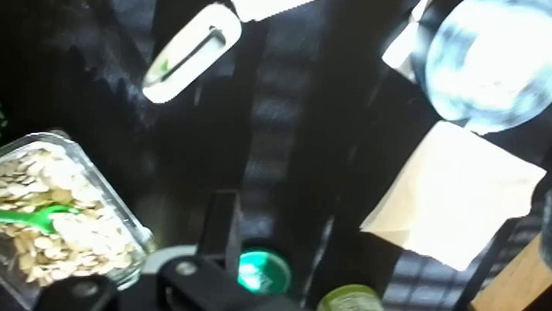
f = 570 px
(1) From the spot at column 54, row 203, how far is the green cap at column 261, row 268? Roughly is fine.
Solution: around 24 cm
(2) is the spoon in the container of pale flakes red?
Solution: no, it's green
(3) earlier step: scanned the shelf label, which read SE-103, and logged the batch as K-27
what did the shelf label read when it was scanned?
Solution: the shelf label read SE-103.
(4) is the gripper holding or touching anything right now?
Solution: it doesn't look like the gripper is holding anything.
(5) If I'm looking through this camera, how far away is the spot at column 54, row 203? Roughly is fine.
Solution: around 55 cm
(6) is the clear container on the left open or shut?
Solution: open
